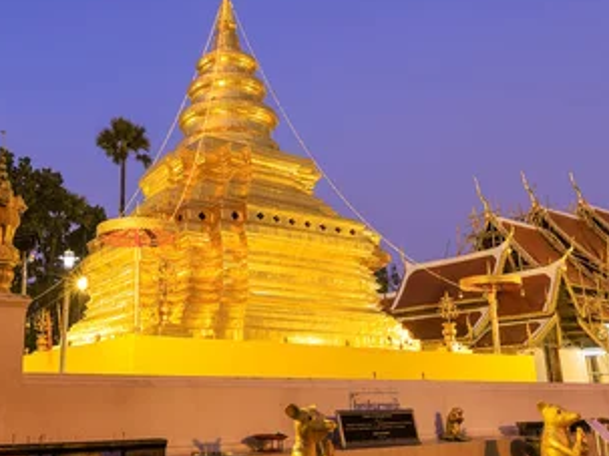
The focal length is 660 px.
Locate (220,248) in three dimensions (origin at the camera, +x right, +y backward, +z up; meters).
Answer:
(-1.95, -14.87, -0.46)

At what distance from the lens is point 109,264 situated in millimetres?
15769

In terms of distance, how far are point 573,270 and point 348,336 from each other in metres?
16.3

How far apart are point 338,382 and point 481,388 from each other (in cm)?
333

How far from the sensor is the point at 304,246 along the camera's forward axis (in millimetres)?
15985

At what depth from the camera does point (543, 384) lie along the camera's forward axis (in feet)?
45.7

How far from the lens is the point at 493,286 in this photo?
783 inches

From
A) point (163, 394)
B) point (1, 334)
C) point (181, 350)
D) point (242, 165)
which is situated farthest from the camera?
point (242, 165)

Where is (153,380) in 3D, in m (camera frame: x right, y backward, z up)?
(-2.12, -9.01, -2.14)

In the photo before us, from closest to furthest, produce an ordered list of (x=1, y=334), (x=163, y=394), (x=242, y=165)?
(x=1, y=334), (x=163, y=394), (x=242, y=165)

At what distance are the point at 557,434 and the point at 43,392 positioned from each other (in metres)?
7.59

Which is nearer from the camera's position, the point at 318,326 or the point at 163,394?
the point at 163,394

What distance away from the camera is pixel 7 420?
24.6ft

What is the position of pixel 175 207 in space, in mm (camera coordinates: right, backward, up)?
(-3048, -15230, 474)

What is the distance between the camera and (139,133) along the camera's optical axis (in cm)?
4191

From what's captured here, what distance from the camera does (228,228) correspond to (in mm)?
15027

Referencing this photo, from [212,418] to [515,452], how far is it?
18.4 ft

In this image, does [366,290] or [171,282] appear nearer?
[171,282]

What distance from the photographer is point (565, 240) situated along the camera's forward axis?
32.8 metres

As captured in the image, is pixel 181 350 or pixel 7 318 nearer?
pixel 7 318

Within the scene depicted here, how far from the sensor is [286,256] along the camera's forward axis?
15.7 metres

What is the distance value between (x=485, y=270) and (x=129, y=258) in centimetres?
1852

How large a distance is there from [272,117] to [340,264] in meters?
5.38
